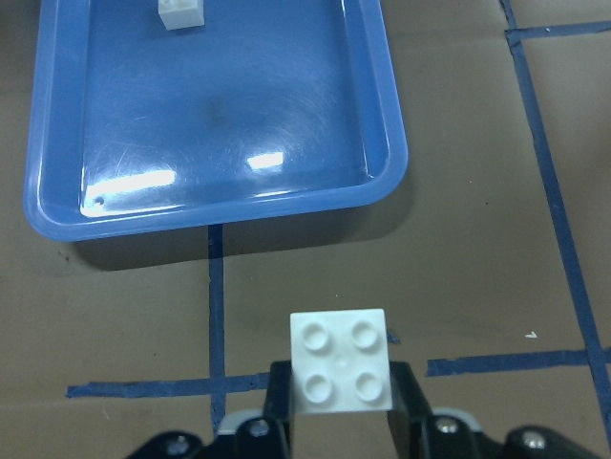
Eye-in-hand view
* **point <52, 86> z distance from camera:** 336 millimetres.
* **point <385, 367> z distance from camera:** 141 millimetres.
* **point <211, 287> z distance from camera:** 304 millimetres.
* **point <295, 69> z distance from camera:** 350 millimetres.
